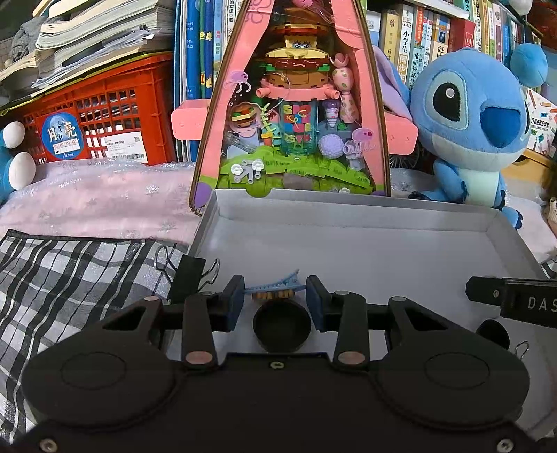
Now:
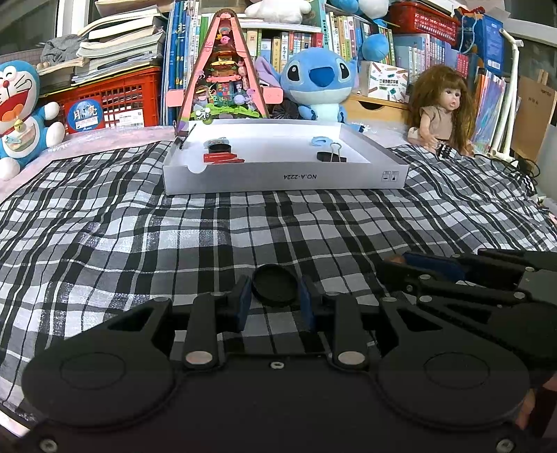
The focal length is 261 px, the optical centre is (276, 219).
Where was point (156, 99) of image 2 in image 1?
[163, 114]
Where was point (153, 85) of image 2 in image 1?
[154, 90]
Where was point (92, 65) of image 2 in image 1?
[57, 59]
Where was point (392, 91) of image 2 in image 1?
[541, 137]
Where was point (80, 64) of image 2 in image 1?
[34, 64]
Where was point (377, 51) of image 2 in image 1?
[537, 72]
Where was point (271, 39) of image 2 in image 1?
[380, 13]
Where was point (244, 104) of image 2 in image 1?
[342, 157]
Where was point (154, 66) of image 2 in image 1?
[152, 53]
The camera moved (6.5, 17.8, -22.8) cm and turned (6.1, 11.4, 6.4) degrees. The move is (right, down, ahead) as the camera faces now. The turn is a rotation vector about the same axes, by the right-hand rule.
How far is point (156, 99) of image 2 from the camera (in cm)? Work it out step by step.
Match in image 1: (163, 114)
Lens distortion: too large to triangulate
Depth ≈ 46.7 cm
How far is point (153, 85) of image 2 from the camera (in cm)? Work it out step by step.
Match in image 1: (154, 90)
Lens distortion: too large to triangulate
Depth ≈ 44.0 cm
